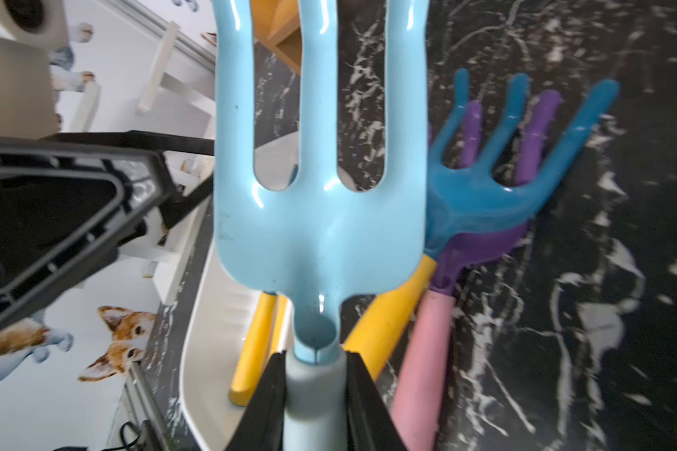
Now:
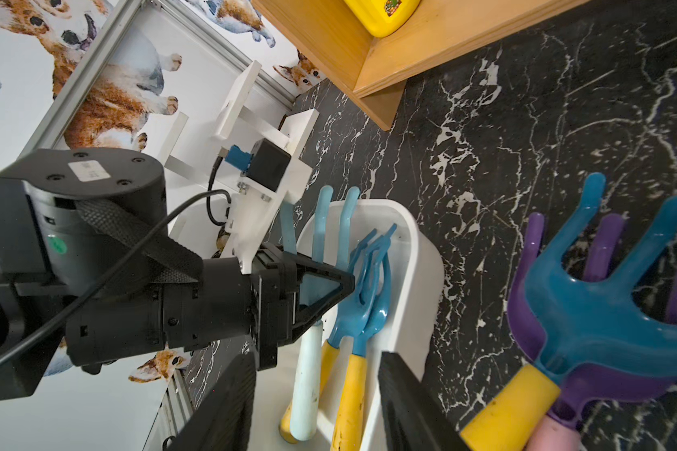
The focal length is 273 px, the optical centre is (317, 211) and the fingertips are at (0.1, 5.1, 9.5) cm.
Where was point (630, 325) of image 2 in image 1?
[488, 196]
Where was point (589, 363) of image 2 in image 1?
[459, 233]
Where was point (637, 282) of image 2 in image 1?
[496, 161]
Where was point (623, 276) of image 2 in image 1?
[484, 158]
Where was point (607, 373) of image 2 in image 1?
[472, 238]
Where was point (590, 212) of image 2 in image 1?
[462, 110]
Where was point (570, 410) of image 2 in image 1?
[446, 279]
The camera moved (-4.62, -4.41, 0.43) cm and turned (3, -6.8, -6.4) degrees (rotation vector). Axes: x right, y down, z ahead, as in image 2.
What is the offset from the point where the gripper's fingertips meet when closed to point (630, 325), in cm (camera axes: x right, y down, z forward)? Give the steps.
In image 1: (488, 196)
Lens distortion: small
With the camera's turn undone = (488, 196) rotated by (-3, 6.8, 6.4) degrees = (537, 232)
Disparity in x = 537 − 630 = -93 px
Pixels from centre = 537 − 317 = 220 px
Depth = (focal length × move right − pixels from centre × move ahead) ÷ disparity = (273 × (-4.62) − 220 × 0.43) ÷ (-93) = (-1261.26 − 94.6) ÷ (-93) = -1355.86 ÷ (-93) = 14.6 cm
Right of the camera ≈ 16.9 cm
Down from the camera ≈ 5.7 cm
Offset = (right, down, depth) − fingertips = (16.9, 5.7, 14.6) − (0.1, 5.1, 9.5) = (16.8, 0.6, 5.1) cm
Would the fingertips close on that exact spot? no
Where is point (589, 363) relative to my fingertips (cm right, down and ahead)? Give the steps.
In image 1: (459, 233)
Lens distortion: small, but non-square pixels can throw off triangulation
Estimated depth ≈ 14.7 cm
Right of the camera ≈ 14.8 cm
Down from the camera ≈ 7.7 cm
Offset = (right, down, depth) − fingertips = (14.8, 7.7, 14.7) − (0.1, 5.1, 9.5) = (14.7, 2.6, 5.2) cm
Would the fingertips close on that exact spot? no
